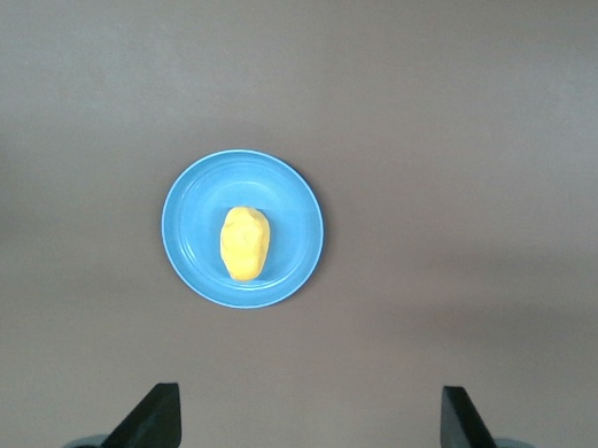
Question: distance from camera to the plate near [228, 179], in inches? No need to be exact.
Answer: 22 in

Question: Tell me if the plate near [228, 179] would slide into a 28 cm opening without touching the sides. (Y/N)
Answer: Y

